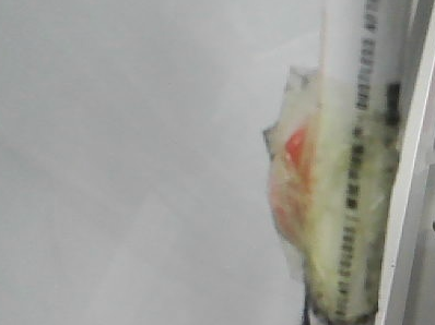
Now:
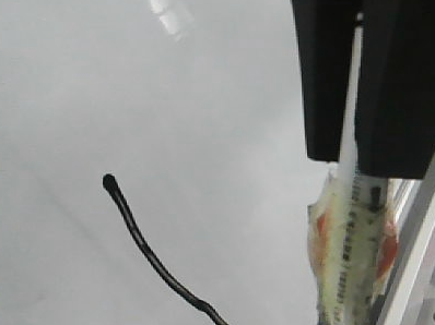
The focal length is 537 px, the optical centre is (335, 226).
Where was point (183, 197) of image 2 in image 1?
[118, 68]
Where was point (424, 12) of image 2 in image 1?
out of view
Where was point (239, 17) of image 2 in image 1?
out of view
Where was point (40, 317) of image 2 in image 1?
out of view
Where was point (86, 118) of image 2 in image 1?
out of view
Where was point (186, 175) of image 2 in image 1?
[115, 35]
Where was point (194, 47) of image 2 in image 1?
out of view
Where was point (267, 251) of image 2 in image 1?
[244, 130]
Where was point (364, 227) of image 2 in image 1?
moved
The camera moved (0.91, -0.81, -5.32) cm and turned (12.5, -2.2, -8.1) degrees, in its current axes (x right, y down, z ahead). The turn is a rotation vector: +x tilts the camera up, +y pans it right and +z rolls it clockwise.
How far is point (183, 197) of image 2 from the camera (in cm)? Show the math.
Same point in image 1: (118, 68)
Lens distortion: small
Corrected for the turn = (118, 68) rotated by (-12.5, 2.2, 8.1) degrees = (165, 165)
Parallax in y = 165 - 197 = -32 px
Pixels from centre = 165 - 226 = -61 px
Depth = (focal length * move down - pixels from centre * move ahead) / parallax = (537 * (-0.81) - (-61) * (-5.32)) / (-32) = (-434.97 - 324.52) / (-32) = -759.49 / (-32) = 23.7 cm
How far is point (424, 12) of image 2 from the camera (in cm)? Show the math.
Same point in image 1: out of view, so can't triangulate
Depth by eye ~ 12.3 cm
